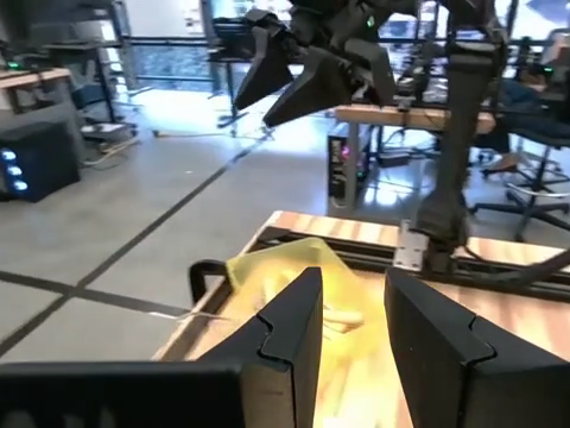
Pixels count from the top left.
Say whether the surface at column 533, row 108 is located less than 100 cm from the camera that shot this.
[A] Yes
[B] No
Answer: B
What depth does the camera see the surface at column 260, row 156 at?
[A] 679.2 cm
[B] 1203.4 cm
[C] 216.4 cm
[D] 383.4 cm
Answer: D
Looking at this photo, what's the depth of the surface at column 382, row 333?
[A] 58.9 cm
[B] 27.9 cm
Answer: A
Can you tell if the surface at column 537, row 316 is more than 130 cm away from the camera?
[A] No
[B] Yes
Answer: A
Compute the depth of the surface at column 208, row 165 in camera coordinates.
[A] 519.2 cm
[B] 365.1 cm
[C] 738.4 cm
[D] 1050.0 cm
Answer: B
